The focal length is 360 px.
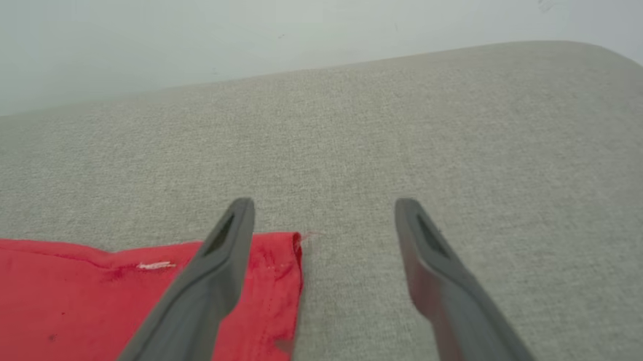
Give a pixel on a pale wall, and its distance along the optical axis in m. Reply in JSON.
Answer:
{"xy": [220, 1], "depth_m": 0.466}

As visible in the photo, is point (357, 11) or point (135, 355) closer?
point (135, 355)

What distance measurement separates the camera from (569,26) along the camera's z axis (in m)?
0.500

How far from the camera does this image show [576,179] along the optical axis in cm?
20.7

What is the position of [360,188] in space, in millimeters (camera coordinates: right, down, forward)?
(24, 5, 217)

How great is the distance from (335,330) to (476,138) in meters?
0.163

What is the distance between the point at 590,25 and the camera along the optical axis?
0.499m

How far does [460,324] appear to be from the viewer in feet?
0.221

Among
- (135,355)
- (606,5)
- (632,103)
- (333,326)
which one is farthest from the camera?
(606,5)

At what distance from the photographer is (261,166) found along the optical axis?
0.244 meters

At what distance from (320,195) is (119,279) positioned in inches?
4.64

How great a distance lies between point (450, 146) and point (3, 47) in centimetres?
61.3

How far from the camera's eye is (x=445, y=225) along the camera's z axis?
192 millimetres

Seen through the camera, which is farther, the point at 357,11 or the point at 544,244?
the point at 357,11

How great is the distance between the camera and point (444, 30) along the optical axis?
502 millimetres

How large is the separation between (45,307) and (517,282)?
23.4cm

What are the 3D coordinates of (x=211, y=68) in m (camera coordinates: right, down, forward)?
(-0.161, -0.165, 0.524)

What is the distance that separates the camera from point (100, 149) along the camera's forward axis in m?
0.287
